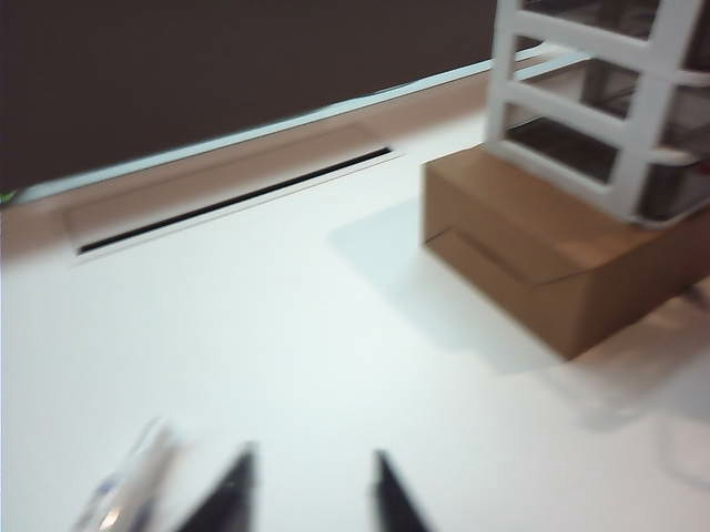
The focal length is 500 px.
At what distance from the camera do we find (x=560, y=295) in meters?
0.35

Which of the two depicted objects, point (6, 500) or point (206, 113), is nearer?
point (6, 500)

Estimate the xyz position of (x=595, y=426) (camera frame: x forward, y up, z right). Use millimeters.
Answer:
(333, -105, 152)

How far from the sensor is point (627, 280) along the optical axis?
0.36 meters

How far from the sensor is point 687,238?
37.2 centimetres

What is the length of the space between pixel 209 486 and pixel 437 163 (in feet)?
0.98

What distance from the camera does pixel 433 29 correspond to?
2.349 feet

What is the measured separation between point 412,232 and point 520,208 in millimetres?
152

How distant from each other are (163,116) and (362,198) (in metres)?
0.26

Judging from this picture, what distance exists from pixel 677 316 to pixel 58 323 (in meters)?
0.51

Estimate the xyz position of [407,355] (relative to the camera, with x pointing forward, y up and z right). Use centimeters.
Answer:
(38.6, -6.7, 3.3)

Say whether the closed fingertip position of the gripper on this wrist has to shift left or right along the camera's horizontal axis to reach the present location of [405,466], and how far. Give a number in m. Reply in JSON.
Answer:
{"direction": "right", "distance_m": 0.035}

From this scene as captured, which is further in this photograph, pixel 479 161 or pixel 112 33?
pixel 112 33

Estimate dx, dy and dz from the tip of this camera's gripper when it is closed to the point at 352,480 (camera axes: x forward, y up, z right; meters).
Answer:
(0.216, -0.093, 0.002)

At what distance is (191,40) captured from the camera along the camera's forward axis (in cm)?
56.1

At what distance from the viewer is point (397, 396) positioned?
357 millimetres

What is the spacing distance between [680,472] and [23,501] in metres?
0.40

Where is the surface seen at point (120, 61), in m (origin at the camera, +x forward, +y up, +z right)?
(0.537, 0.219, -0.259)

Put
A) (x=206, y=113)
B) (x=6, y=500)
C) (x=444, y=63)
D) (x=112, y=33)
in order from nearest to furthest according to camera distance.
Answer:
(x=6, y=500) < (x=112, y=33) < (x=206, y=113) < (x=444, y=63)

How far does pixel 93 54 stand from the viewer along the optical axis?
52.1cm

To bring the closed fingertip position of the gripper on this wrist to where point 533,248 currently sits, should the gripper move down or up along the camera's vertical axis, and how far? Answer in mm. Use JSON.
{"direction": "up", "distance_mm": 51}

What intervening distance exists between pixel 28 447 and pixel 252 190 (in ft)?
1.10

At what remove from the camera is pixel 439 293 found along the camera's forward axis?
1.435 feet

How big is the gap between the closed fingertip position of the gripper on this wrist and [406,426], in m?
0.26

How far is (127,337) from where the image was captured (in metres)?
0.41

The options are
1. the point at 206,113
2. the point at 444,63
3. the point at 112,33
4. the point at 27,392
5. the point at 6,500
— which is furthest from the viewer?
the point at 444,63

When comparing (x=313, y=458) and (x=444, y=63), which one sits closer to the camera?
(x=313, y=458)
